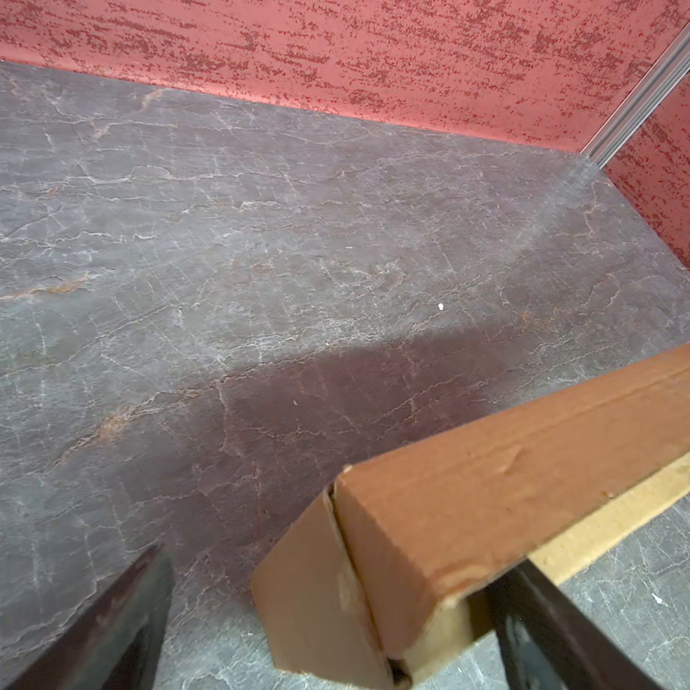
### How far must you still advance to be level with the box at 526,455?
Approx. 0.7 inches.

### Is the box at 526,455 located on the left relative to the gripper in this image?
no

